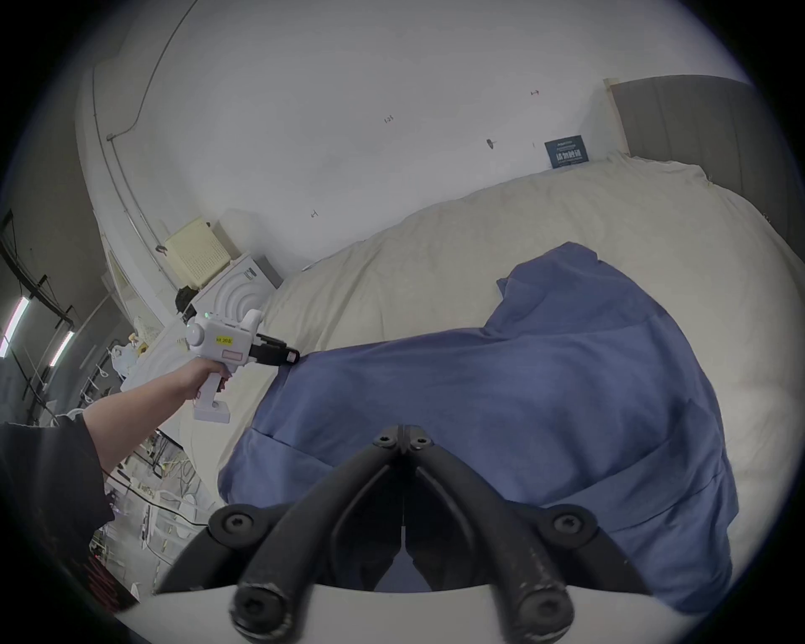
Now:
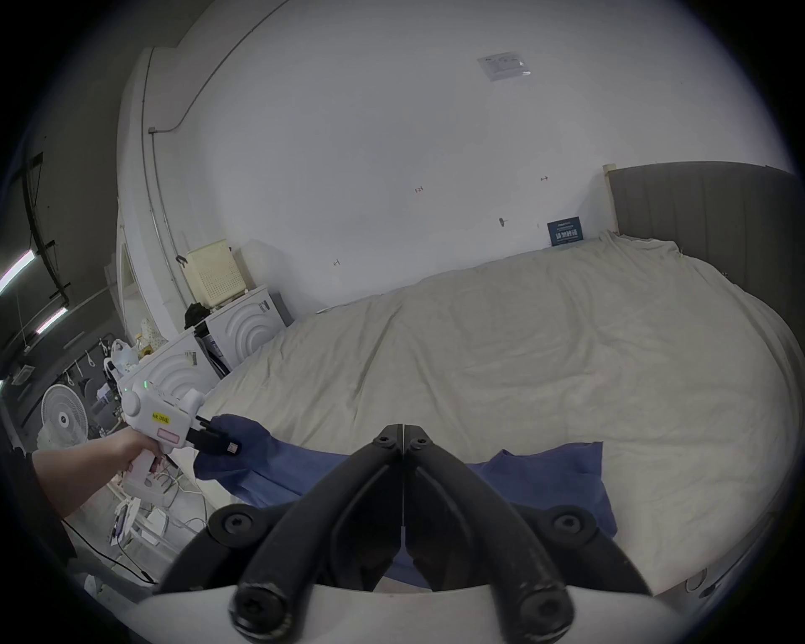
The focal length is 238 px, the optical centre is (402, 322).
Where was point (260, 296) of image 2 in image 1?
[245, 264]
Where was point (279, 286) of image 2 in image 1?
[262, 250]
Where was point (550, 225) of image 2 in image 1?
[548, 145]
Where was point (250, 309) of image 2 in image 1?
[236, 280]
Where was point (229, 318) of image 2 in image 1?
[216, 294]
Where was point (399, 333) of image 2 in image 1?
[369, 285]
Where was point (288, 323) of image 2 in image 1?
[277, 285]
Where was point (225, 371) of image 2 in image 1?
hidden
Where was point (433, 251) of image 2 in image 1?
[415, 185]
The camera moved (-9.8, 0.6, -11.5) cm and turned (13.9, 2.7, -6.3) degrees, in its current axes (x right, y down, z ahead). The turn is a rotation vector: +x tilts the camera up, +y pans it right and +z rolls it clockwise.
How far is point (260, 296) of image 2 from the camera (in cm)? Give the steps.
In image 1: (245, 264)
Lens distortion: too large to triangulate
Estimated depth ≈ 149.9 cm
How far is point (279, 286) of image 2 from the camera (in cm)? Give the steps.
In image 1: (262, 250)
Lens distortion: too large to triangulate
Estimated depth ≈ 168.0 cm
